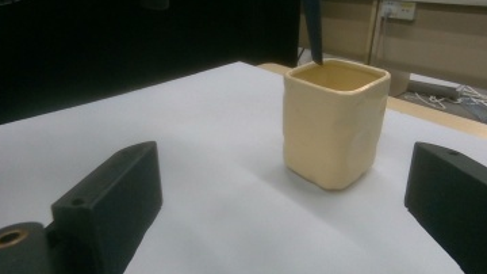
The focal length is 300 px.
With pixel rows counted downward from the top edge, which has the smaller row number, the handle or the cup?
The handle.
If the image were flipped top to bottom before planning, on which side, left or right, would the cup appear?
Right.
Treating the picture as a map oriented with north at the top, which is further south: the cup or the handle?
The cup.
